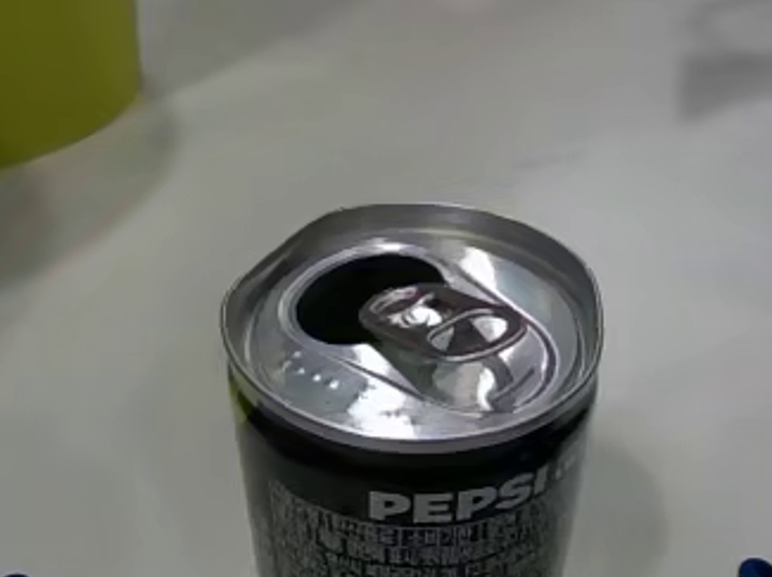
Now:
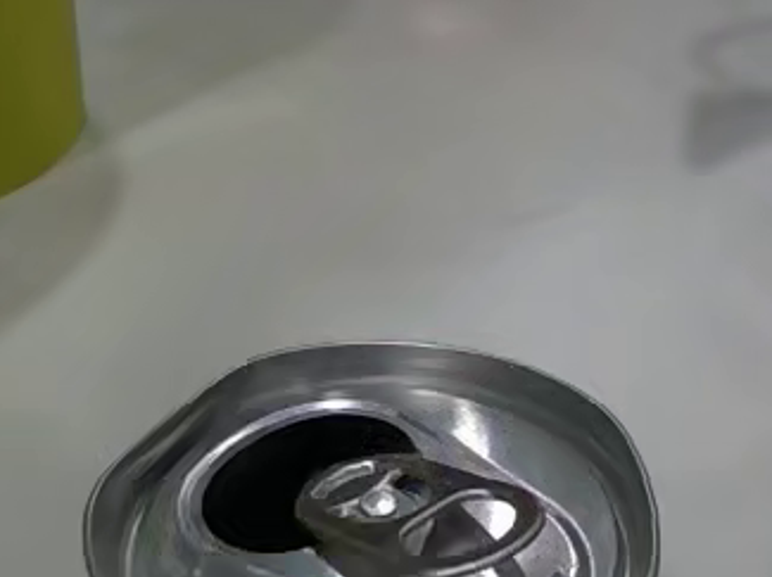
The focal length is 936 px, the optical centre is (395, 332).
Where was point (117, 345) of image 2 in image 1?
[183, 266]
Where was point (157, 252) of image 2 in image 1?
[213, 191]
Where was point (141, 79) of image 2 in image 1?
[188, 45]
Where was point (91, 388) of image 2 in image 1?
[164, 299]
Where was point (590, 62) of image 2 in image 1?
[598, 30]
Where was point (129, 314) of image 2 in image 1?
[192, 241]
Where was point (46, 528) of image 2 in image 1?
[134, 406]
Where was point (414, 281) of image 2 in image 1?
hidden
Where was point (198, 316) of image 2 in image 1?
[252, 243]
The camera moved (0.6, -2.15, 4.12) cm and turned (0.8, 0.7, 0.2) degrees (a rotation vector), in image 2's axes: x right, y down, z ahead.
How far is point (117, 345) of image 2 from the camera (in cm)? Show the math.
Match in image 1: (183, 266)
Lens distortion: small
With the camera's turn undone = (183, 266) rotated by (-0.8, -0.7, -0.2) degrees = (171, 280)
Disparity in y = 280 - 345 = -65 px
Pixels from centre = 280 - 332 = -52 px
Depth = (focal length * move down - pixels from centre * move ahead) / disparity = (936 * (-2.15) - (-52) * 4.12) / (-65) = (-2012.4 - (-214.24)) / (-65) = -1798.16 / (-65) = 27.7 cm
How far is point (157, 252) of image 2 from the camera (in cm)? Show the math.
Match in image 1: (213, 191)
Lens distortion: small
With the camera's turn undone = (213, 191) rotated by (-0.8, -0.7, -0.2) degrees = (201, 205)
Disparity in y = 205 - 252 = -47 px
Pixels from centre = 205 - 332 = -127 px
Depth = (focal length * move down - pixels from centre * move ahead) / disparity = (936 * (-2.15) - (-127) * 4.12) / (-47) = (-2012.4 - (-523.24)) / (-47) = -1489.16 / (-47) = 31.7 cm
